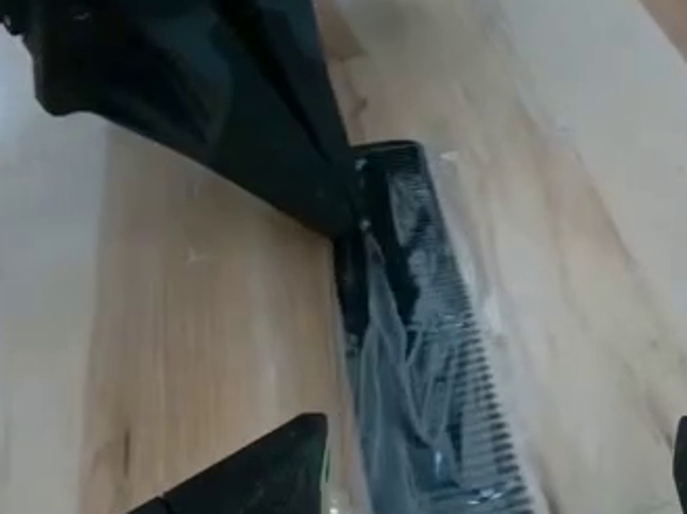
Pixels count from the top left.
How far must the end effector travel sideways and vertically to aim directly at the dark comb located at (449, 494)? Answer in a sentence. Relative to where the gripper currently aims, the dark comb lies 8 millimetres left and 22 millimetres down.
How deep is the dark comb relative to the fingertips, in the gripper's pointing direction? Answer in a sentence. The along-axis distance from the fingertips to the dark comb works out to 18 millimetres.
